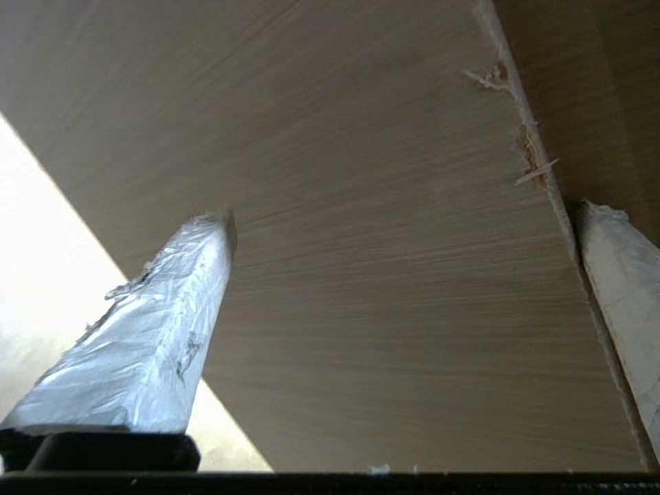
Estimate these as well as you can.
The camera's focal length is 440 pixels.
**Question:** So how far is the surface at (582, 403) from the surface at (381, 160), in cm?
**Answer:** 10.8 cm

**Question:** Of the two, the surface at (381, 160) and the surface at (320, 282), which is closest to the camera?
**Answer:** the surface at (381, 160)

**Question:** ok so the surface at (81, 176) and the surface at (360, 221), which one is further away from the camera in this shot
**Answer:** the surface at (81, 176)

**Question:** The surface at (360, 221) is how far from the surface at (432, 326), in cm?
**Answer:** 4.7 cm

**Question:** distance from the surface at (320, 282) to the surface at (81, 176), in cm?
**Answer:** 13.0 cm

